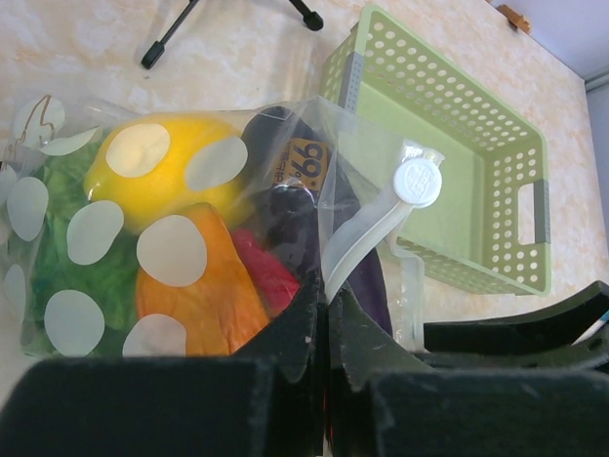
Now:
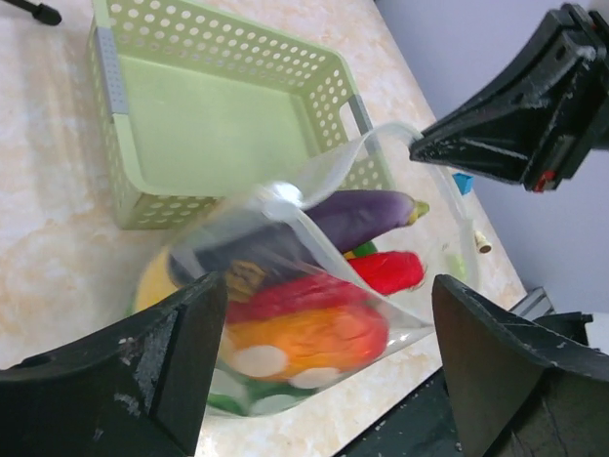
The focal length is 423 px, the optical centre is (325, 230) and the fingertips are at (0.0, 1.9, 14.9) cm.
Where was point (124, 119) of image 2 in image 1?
[348, 134]
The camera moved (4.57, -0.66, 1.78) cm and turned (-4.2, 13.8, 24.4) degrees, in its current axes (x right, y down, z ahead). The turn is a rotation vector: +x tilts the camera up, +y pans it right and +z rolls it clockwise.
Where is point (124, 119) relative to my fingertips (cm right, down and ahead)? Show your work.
Same point in image 1: (348, 134)
Lens distortion: small
Without the rotation = (348, 134) rotated by (4.2, -13.8, -24.4) degrees = (197, 120)
Disparity in x = 197 - 124 = 73 px
Pixels from centre = 197 - 325 = -128 px
Depth = (focal length × move right - pixels from centre × move ahead) / disparity = (423 × 4.57 - (-128) × 1.78) / 73 = (1933.11 - (-227.84)) / 73 = 2160.95 / 73 = 29.6 cm
Right of the camera = (x - centre x) × depth / focal length = (124 - 325) × 29.6 / 423 = -14.1 cm
Down from the camera = (y - centre y) × depth / focal length = (119 - 230) × 29.6 / 423 = -7.8 cm
From the fingertips = (right, down, depth) - fingertips = (-14.1, -7.8, 29.6) - (0.0, 1.9, 14.9) = (-14.1, -9.7, 14.7) cm
Between the fingers? no
